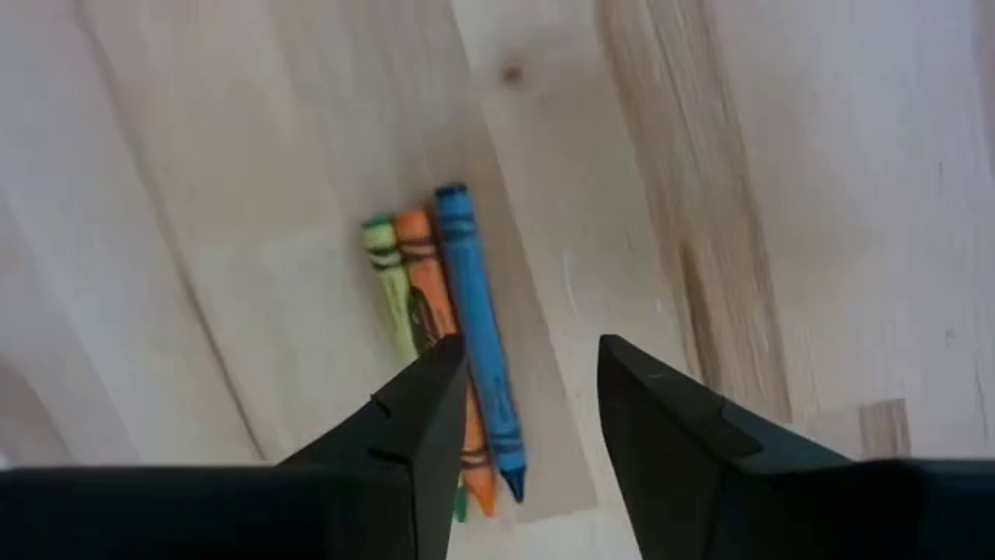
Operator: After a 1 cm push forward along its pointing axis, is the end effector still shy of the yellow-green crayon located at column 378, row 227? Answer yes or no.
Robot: yes
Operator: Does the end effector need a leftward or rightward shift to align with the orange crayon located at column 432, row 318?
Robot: left
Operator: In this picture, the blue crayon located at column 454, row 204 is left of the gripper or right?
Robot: left
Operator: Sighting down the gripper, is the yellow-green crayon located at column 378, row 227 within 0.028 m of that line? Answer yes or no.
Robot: no
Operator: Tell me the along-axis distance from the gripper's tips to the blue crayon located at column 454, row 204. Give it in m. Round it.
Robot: 0.03 m
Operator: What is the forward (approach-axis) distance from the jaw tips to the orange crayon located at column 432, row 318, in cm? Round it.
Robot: 2 cm
